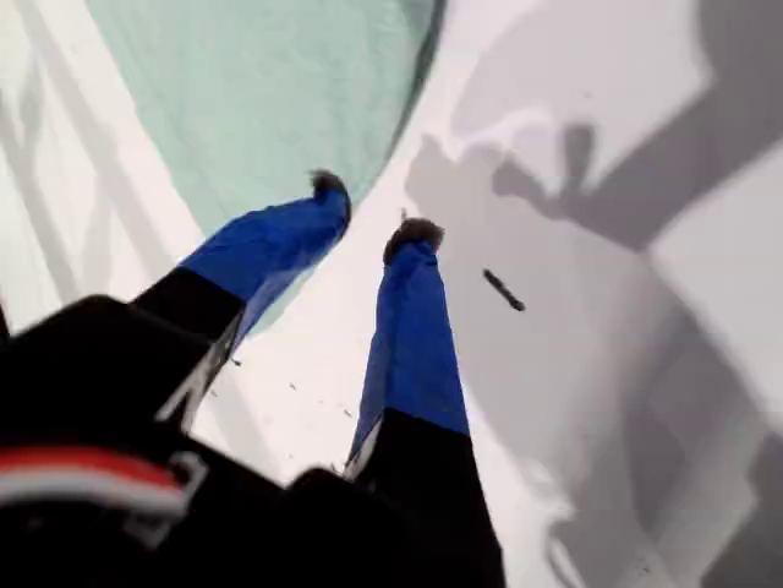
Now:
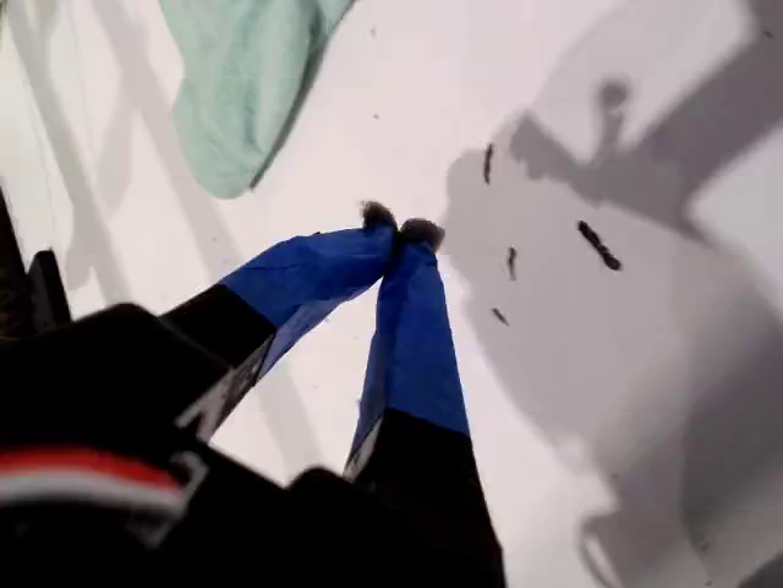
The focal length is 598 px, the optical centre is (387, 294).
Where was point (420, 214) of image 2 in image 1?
hidden
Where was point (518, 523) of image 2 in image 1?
hidden
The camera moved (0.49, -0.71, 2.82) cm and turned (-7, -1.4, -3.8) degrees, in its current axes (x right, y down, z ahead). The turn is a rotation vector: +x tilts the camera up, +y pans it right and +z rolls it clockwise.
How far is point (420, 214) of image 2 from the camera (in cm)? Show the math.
In image 1: hidden, so can't triangulate
Depth: about 21.7 cm
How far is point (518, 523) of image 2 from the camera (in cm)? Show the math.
In image 1: hidden, so can't triangulate
Depth: about 20.4 cm
